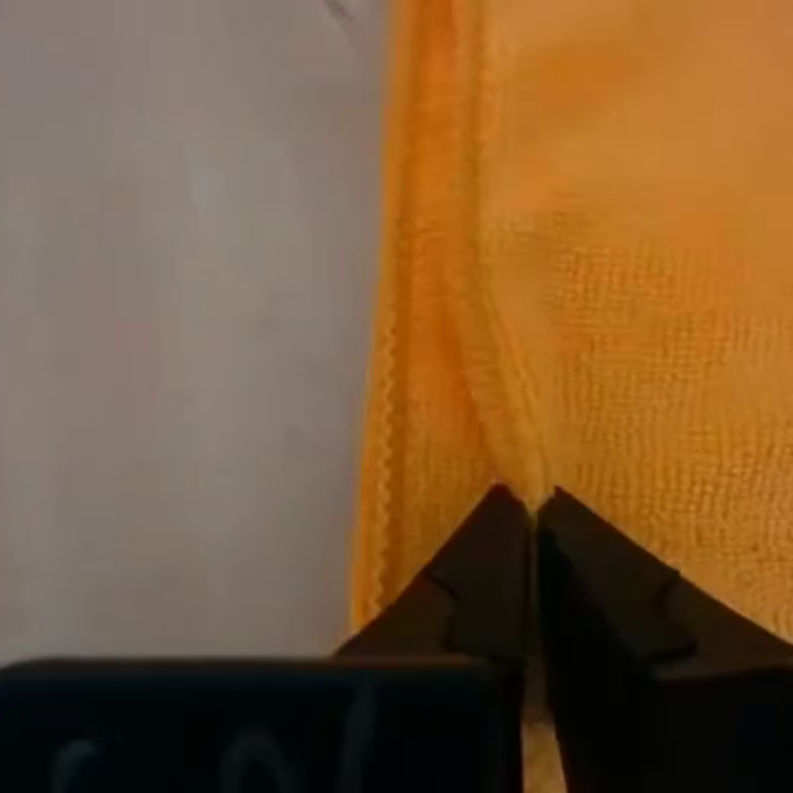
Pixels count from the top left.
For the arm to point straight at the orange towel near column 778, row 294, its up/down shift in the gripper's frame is 32 millimeters up.
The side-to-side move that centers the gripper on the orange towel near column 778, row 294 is 41 millimeters to the right.
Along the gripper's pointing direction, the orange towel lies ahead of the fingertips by 22 millimeters.
